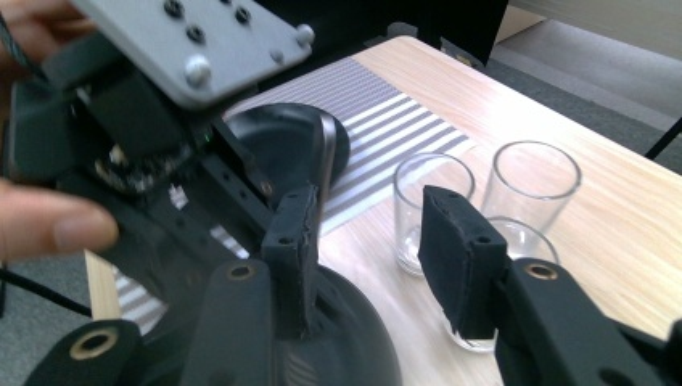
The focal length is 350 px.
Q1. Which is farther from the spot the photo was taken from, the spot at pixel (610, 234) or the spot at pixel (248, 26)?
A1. the spot at pixel (610, 234)

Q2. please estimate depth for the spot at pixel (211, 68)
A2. approx. 67 mm

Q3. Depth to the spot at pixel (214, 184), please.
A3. approx. 141 mm

